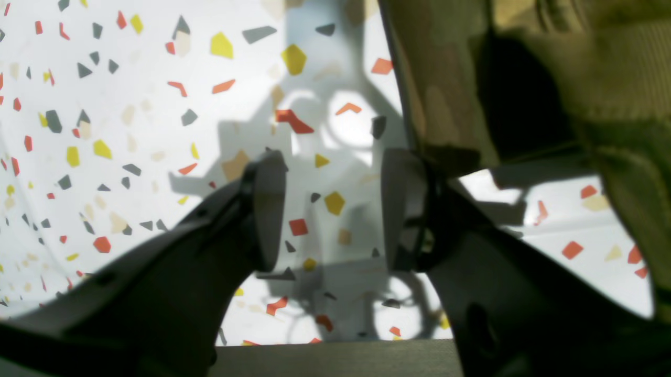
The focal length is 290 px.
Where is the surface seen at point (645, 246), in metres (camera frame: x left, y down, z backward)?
(-0.129, 0.024, -0.118)

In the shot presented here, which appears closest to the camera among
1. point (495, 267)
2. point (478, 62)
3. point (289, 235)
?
point (495, 267)

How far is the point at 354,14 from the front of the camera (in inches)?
4.58

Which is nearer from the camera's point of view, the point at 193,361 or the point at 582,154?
the point at 193,361

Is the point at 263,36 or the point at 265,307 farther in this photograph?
the point at 265,307

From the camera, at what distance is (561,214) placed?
0.123 m

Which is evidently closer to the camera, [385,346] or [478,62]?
[478,62]

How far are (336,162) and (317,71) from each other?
4.2 centimetres

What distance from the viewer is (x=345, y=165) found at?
13.9 cm

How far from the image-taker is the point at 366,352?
170 millimetres

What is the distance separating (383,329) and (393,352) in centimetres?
1.5

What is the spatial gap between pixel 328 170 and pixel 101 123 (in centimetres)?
13.5

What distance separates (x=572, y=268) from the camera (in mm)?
129

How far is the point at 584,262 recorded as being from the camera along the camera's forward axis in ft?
0.416

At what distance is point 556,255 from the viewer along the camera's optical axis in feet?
0.422

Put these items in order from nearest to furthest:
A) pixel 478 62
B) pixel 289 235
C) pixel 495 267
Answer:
1. pixel 495 267
2. pixel 478 62
3. pixel 289 235

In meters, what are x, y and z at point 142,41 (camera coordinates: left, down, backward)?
(0.099, -0.075, -0.140)

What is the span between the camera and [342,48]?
12.2 centimetres

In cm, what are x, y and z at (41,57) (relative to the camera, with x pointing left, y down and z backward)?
(16.9, -7.6, -15.6)

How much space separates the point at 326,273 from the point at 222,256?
90 millimetres

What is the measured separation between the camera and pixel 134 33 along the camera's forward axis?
0.140 metres

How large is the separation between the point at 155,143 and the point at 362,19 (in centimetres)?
12.7

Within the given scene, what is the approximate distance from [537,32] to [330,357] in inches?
7.69
